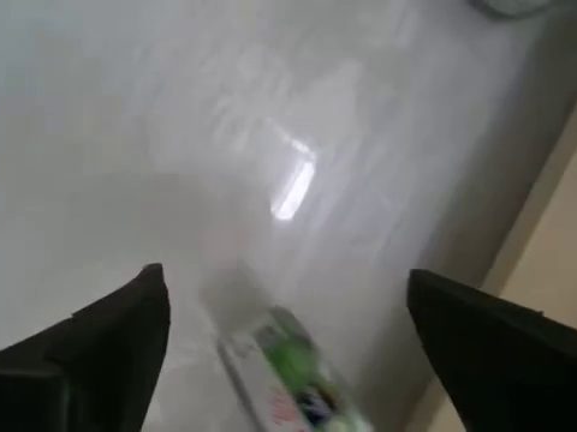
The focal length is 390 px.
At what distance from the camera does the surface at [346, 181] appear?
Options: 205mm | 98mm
205mm
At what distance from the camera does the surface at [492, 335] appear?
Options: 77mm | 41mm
77mm
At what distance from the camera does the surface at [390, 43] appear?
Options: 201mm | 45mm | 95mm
201mm
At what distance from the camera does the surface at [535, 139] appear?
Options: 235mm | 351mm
235mm
